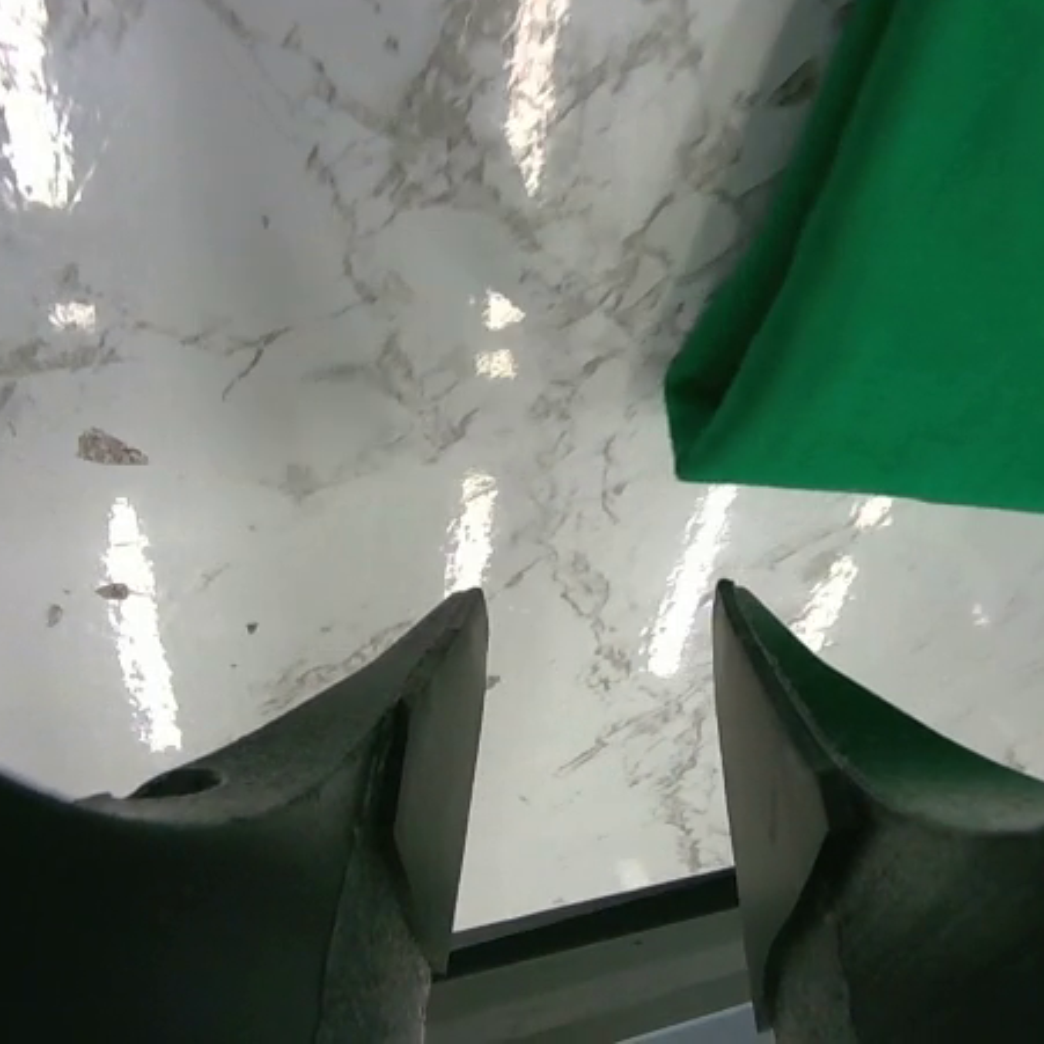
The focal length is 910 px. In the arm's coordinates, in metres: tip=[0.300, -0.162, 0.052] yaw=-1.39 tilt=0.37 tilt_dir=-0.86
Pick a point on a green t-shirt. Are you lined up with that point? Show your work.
Green t-shirt: pixel (1033, 232)
Going straight down, the gripper lands at: (530, 458)
Offset right in the image ≈ 0.085 m
Offset up in the image ≈ 0.046 m
Image right, in the arm's axes = (cos(yaw), sin(yaw)) = (cos(-1.39), sin(-1.39)) = (0.180, -0.984)
Image up, in the arm's axes = (-sin(yaw), cos(yaw)) = (0.984, 0.180)
Move = offset right · image right + offset up · image up = 0.085 · (0.180, -0.984) + 0.046 · (0.984, 0.180) = (0.061, -0.075) m
Goal = tip + move = (0.300, -0.162) + (0.061, -0.075) = (0.361, -0.237) m
Length of the move = √(0.061² + (-0.075)²) = 0.097 m
Lined up (within 0.02 m)? 0.097 ≥ 0.02, so no
